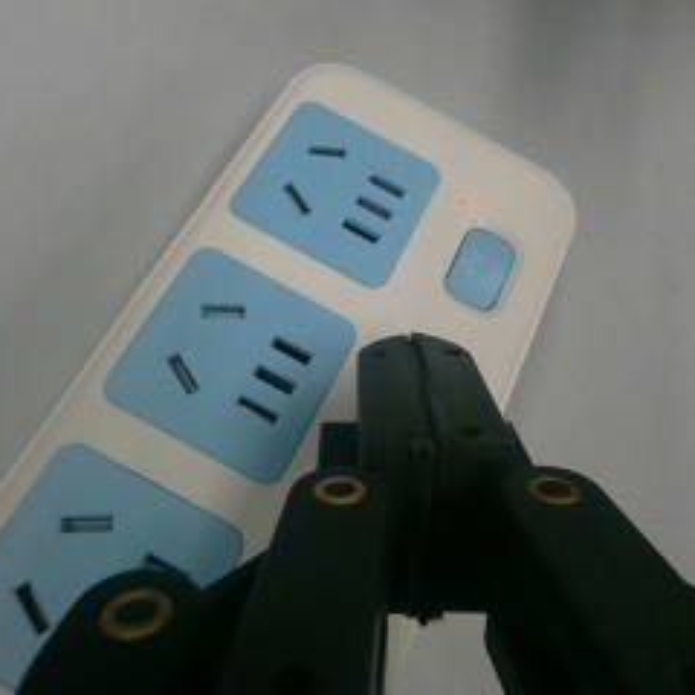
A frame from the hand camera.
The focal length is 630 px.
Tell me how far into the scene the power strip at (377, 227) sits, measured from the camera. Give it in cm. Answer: 13
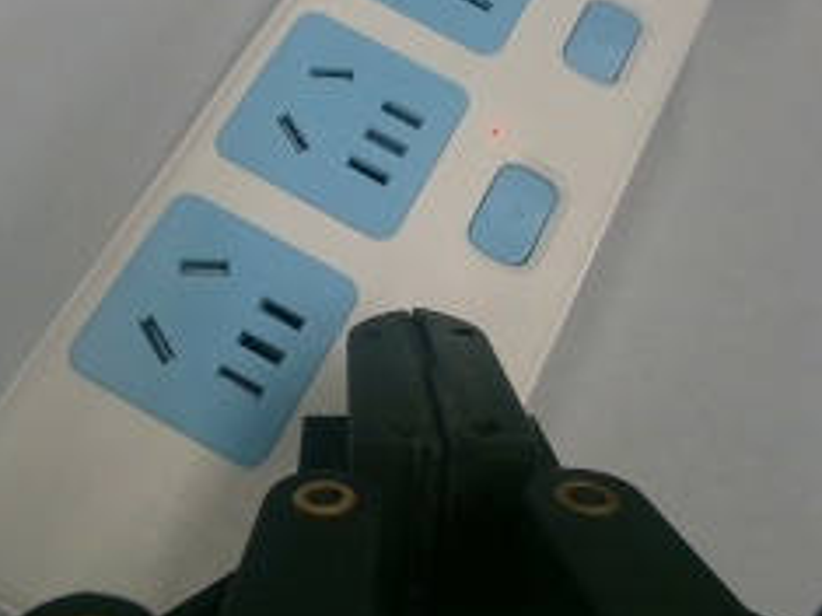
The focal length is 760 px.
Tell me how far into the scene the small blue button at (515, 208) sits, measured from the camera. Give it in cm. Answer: 13
